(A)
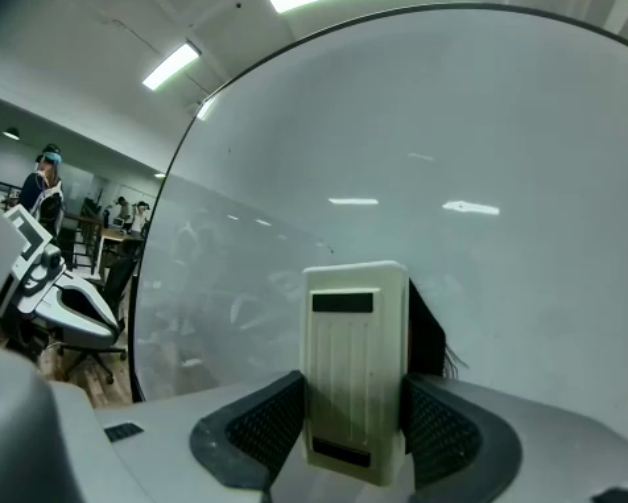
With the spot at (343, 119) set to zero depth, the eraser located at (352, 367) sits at -4 inches.
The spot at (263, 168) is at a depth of 9 inches.
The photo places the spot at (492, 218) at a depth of 3 inches.
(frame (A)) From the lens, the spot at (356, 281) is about 4 inches away.
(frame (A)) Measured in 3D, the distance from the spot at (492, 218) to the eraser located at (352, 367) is 4 inches.
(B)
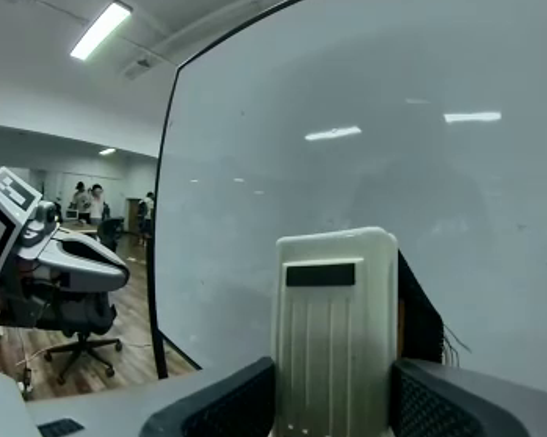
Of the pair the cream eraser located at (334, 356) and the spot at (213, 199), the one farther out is the spot at (213, 199).
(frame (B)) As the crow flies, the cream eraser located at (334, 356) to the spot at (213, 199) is 19 inches.
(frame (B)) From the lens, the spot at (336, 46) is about 14 inches away.
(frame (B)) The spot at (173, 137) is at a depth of 29 inches.
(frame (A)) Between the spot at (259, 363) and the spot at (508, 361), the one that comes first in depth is the spot at (508, 361).
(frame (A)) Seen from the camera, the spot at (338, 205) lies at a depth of 6 inches.
